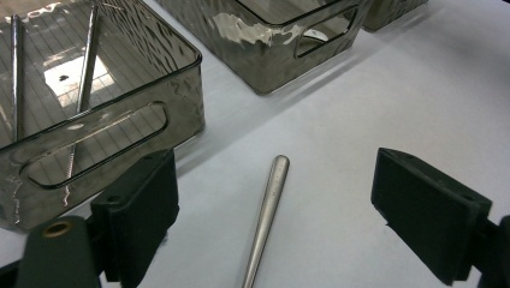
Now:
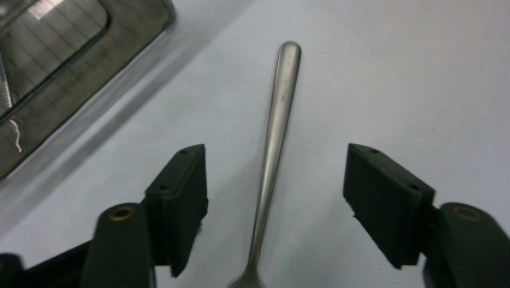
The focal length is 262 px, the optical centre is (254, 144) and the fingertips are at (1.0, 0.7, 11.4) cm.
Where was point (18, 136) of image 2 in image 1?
[68, 194]
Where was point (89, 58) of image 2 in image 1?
[140, 148]
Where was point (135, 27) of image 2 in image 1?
[176, 131]
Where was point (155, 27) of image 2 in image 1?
[189, 132]
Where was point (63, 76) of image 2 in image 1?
[117, 158]
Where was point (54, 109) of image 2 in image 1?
[100, 180]
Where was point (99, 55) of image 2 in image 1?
[146, 147]
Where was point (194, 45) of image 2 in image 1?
[213, 147]
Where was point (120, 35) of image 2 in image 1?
[165, 135]
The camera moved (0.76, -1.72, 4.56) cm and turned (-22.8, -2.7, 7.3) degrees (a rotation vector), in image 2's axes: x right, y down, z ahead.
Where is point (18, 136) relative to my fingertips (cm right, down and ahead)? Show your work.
In image 1: (68, 194)
Lens distortion: small
Corrected for the turn = (68, 194) rotated by (22.8, 2.7, -7.3) degrees = (89, 110)
Disparity in x = 89 - 18 = 71 px
Pixels from centre = 89 - 254 = -165 px
Depth = (focal length * move right - pixels from centre * move ahead) / disparity = (262 * 0.76 - (-165) * 4.56) / 71 = (199.12 - (-752.4)) / 71 = 951.52 / 71 = 13.4 cm
Right of the camera = (x - centre x) * depth / focal length = (18 - 254) * 13.4 / 262 = -12.1 cm
Down from the camera = (y - centre y) * depth / focal length = (136 - 144) * 13.4 / 262 = -0.4 cm
From the fingertips = (right, down, depth) - fingertips = (-12.1, -0.4, 13.4) - (1.0, 0.7, 11.4) = (-13.1, -1.1, 2.0) cm
Is that point where the fingertips would close? no
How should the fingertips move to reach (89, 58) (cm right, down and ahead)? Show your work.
In image 1: (140, 148)
Lens distortion: small
Corrected for the turn = (140, 148) rotated by (22.8, 2.7, -7.3) degrees = (142, 55)
Disparity in x = 142 - 89 = 53 px
Pixels from centre = 142 - 254 = -112 px
Depth = (focal length * move right - pixels from centre * move ahead) / disparity = (262 * 0.76 - (-112) * 4.56) / 53 = (199.12 - (-510.72)) / 53 = 709.84 / 53 = 13.4 cm
Right of the camera: about -8.6 cm
Down from the camera: about -4.5 cm
From the fingertips = (right, down, depth) - fingertips = (-8.6, -4.5, 13.4) - (1.0, 0.7, 11.4) = (-9.6, -5.2, 2.0) cm
Is that point where the fingertips would close? no
